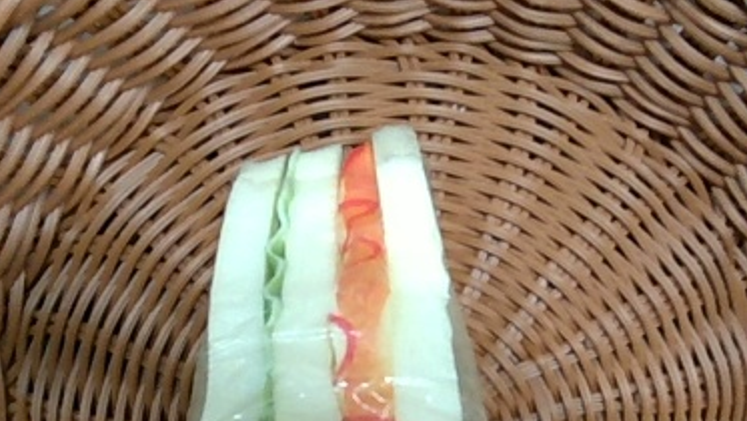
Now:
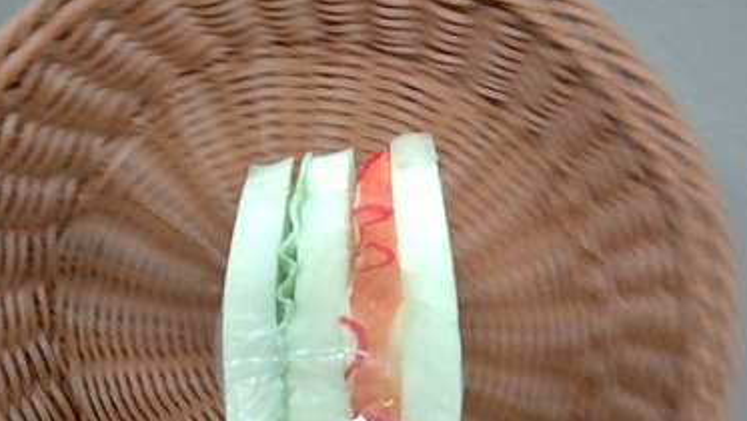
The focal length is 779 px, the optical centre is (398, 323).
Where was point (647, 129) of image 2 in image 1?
out of view
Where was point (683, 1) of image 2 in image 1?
out of view
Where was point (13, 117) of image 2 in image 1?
out of view
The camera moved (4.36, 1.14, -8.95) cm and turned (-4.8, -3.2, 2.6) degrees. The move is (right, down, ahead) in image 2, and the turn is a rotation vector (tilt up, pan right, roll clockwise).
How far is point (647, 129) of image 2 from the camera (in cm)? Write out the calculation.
In image 1: out of view, so can't triangulate
Depth ≈ 25.0 cm
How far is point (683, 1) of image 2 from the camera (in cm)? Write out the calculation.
In image 1: out of view, so can't triangulate
Depth ≈ 29.9 cm
